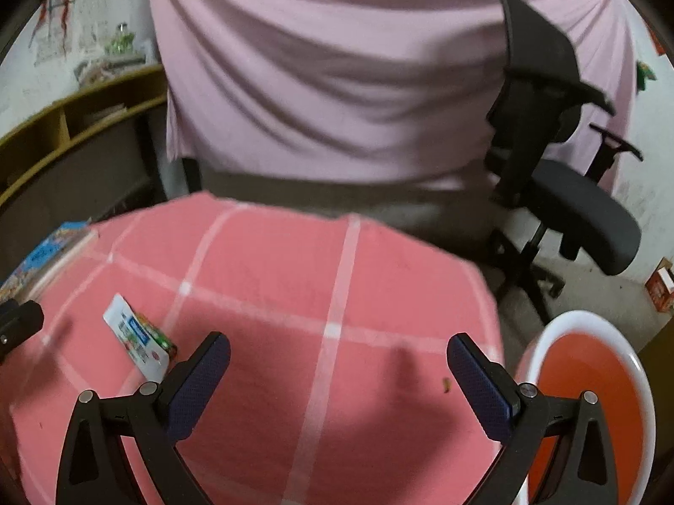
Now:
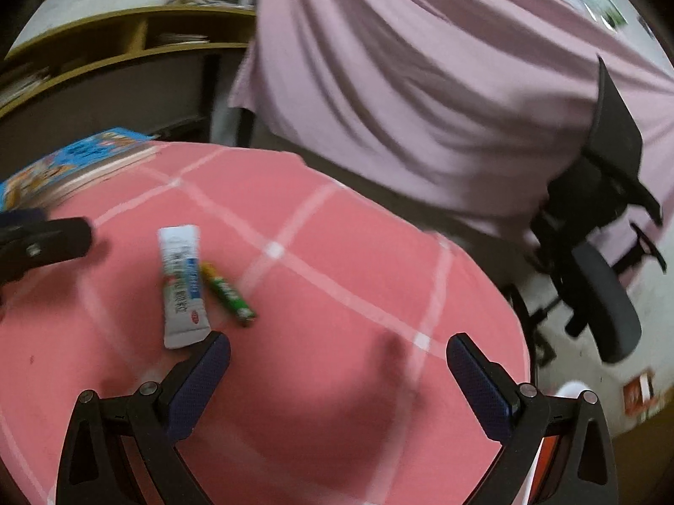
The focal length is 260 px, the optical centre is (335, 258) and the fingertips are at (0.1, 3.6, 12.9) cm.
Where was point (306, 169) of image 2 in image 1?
[213, 203]
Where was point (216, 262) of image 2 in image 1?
[145, 314]
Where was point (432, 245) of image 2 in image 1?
[339, 230]
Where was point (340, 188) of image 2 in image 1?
[239, 210]
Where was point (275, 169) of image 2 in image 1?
[182, 215]
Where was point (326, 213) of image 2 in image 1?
[224, 238]
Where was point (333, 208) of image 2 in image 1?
[230, 231]
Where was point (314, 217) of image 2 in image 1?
[214, 246]
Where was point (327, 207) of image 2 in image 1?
[225, 233]
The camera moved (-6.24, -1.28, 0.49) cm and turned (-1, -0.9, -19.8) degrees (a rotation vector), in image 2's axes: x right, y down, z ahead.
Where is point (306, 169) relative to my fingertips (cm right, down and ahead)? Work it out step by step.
In image 1: (213, 203)
Lens distortion: too large to triangulate
Depth ≈ 20.6 cm
Right of the camera ≈ -2.4 cm
Down from the camera ≈ -7.4 cm
Offset = (right, down, depth) − fingertips = (-2.4, -7.4, 20.6) − (0.1, 3.6, 12.9) = (-2.5, -11.0, 7.7) cm
If I closed now, would that point be between the fingertips? no
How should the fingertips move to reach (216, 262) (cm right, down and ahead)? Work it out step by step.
In image 1: (145, 314)
Lens distortion: too large to triangulate
Depth ≈ 12.8 cm
Right of the camera ≈ -6.4 cm
Down from the camera ≈ 0.2 cm
Offset = (right, down, depth) − fingertips = (-6.4, 0.2, 12.8) − (0.1, 3.6, 12.9) = (-6.5, -3.4, -0.1) cm
If I closed now, would that point be between the fingertips? no
